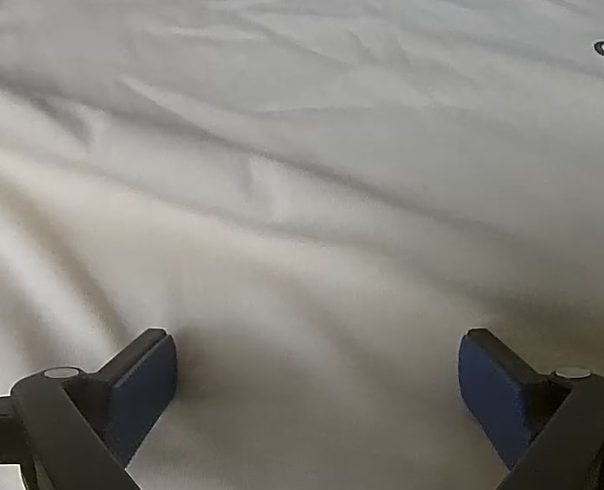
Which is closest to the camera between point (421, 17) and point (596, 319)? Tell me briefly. point (596, 319)
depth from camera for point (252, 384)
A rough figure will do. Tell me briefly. I'd say 0.16m.
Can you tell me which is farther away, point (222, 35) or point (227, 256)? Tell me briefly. Point (222, 35) lies farther out.
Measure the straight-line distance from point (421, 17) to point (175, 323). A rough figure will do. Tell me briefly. About 0.16m, straight-line.
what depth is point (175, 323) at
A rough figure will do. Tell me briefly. I'd say 0.17m.
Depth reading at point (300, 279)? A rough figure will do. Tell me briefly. It's 0.18m away.
